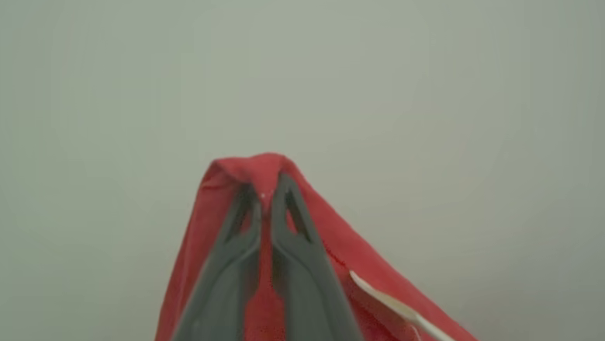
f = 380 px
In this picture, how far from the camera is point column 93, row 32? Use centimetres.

about 21.4 cm

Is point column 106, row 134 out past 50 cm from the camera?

no

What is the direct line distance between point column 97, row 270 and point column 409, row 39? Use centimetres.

about 35.3 cm

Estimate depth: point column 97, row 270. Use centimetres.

about 25.6 cm

